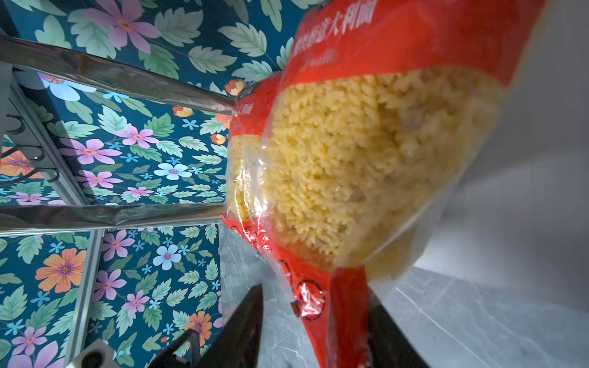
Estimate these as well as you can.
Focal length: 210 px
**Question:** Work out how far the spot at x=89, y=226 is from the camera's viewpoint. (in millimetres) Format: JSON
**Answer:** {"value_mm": 230}

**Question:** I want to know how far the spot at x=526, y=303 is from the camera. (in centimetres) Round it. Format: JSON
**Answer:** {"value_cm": 13}

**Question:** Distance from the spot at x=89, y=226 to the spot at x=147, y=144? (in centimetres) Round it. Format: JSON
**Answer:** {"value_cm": 29}

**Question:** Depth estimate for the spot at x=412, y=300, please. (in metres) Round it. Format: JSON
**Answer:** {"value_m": 0.19}

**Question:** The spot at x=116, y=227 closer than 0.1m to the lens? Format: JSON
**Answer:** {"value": false}

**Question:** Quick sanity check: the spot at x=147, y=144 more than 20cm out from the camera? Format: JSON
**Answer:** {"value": true}

